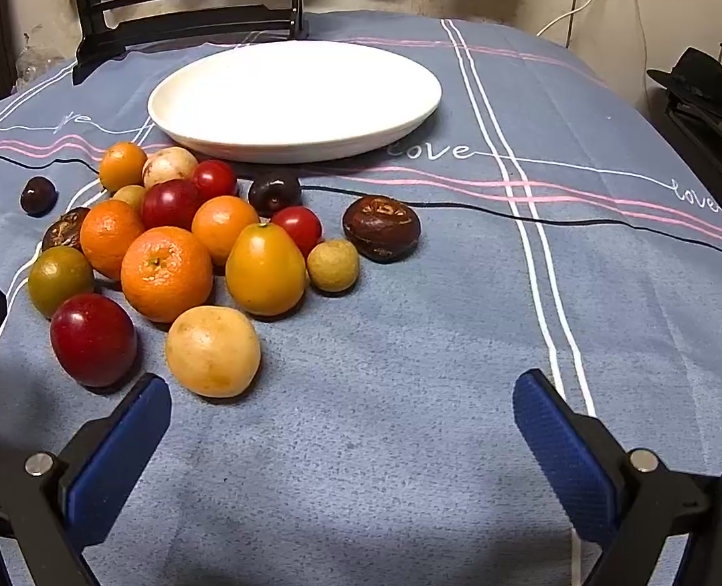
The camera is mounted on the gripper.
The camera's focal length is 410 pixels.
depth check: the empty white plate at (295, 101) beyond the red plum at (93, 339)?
yes
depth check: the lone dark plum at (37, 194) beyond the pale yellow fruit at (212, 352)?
yes
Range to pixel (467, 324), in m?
0.194 m
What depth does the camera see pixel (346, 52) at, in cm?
39.3 cm
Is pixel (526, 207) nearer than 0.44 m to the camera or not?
yes
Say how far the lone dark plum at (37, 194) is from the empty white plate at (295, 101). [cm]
24.2 cm
